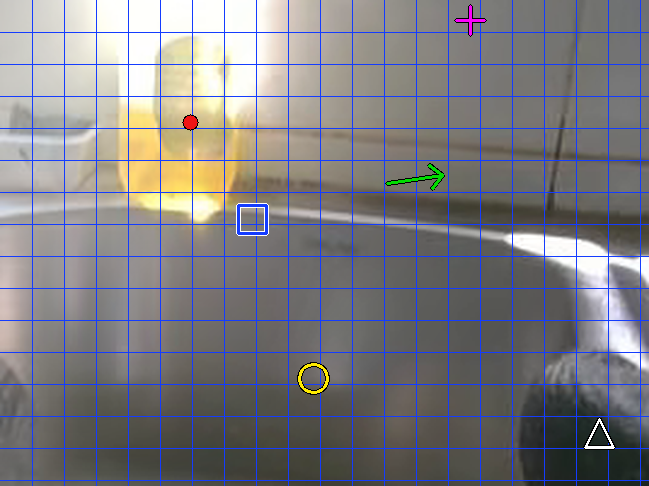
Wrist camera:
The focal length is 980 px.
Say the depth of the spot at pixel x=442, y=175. About 61.3cm
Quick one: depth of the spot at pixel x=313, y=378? About 58.5cm
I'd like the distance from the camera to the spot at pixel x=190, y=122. About 55.4cm
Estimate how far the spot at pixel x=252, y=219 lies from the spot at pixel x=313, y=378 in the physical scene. About 10.2cm
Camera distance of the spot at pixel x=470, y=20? About 58.9cm
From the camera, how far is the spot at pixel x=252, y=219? About 57.7cm
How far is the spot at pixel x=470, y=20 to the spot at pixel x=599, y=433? About 52.3cm
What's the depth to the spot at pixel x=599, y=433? About 9.0cm
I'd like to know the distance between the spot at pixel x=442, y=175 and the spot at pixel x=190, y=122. About 16.0cm
